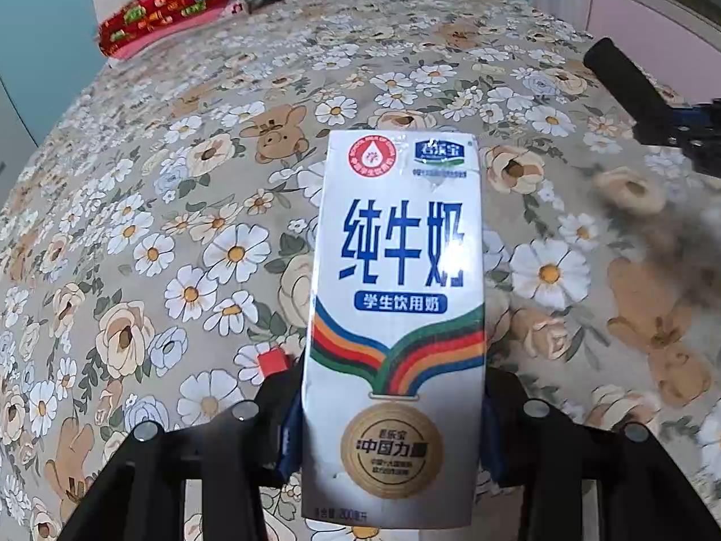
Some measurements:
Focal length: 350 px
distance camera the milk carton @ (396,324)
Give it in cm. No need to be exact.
9cm.

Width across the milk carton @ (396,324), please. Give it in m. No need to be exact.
0.05m.

